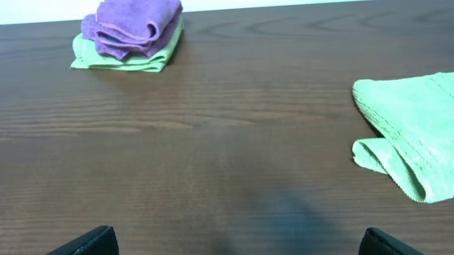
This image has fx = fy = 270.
Sweeping sideways from the photo's centre, which direction gets you to the purple cloth at pixel (133, 20) before you hit the edge, right or left?
(A) right
(B) left
(B)

If the wrist turned the camera away from the purple cloth at pixel (133, 20), would it be turning right or left?
(A) left
(B) right
(B)

